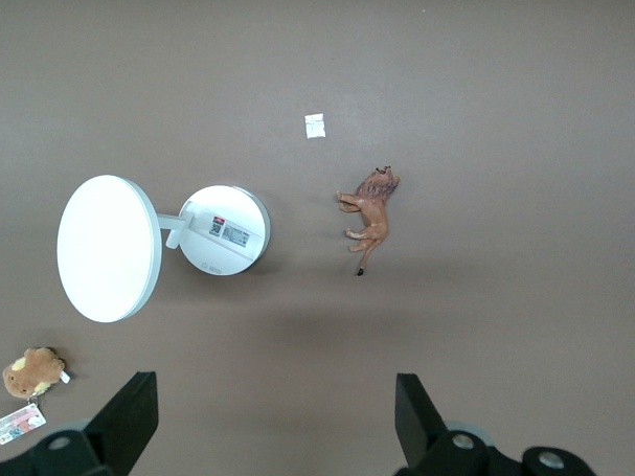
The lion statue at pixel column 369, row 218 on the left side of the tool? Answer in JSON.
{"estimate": false}
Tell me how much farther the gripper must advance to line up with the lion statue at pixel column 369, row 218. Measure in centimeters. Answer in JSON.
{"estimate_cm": 36.1}
